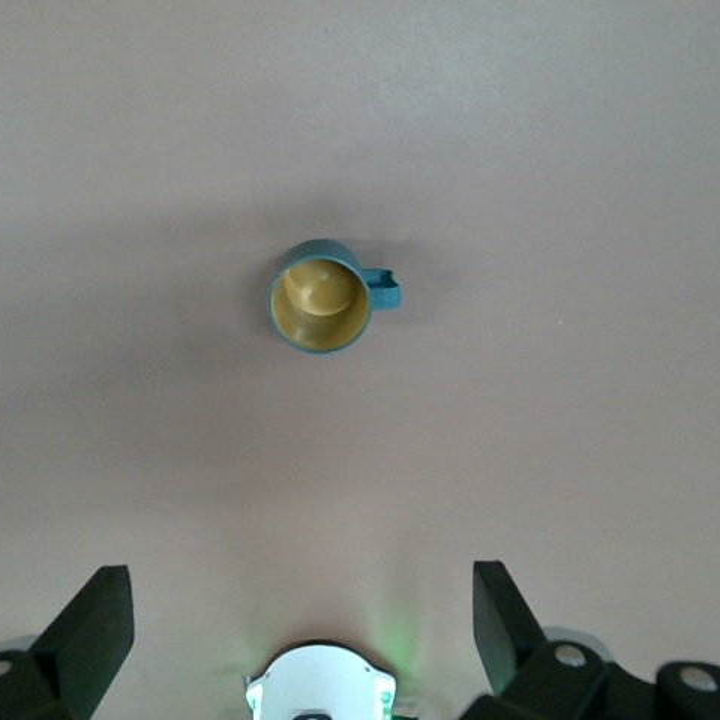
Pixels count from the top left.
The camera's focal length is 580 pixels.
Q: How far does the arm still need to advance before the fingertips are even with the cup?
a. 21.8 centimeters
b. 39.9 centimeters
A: b
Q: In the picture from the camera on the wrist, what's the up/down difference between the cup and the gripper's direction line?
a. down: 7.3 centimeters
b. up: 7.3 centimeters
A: b
